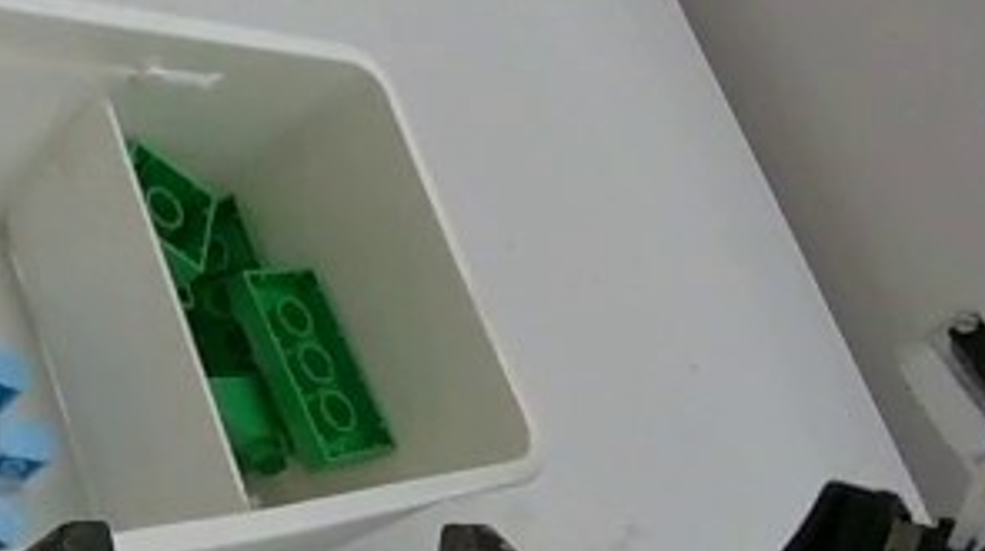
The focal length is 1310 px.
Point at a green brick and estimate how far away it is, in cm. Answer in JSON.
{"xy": [305, 355], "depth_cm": 39.9}
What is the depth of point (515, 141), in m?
0.623
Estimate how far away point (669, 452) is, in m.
0.588
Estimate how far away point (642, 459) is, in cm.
57.3
